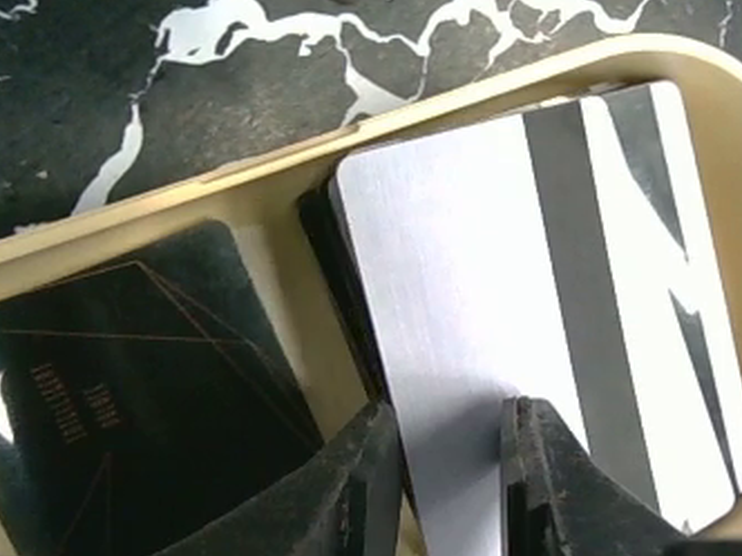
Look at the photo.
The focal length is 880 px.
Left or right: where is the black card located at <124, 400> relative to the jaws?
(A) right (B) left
(B)

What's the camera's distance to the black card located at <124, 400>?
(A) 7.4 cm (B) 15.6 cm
(B)

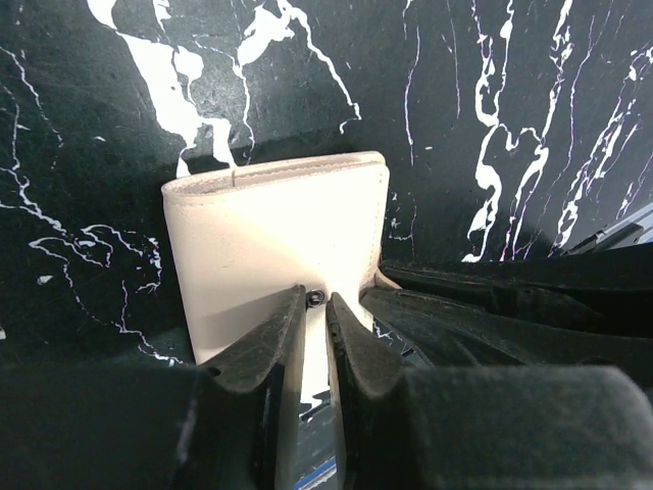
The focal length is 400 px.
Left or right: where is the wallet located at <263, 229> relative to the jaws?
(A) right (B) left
(B)

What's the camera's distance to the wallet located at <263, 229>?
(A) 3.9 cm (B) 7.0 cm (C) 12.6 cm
(C)

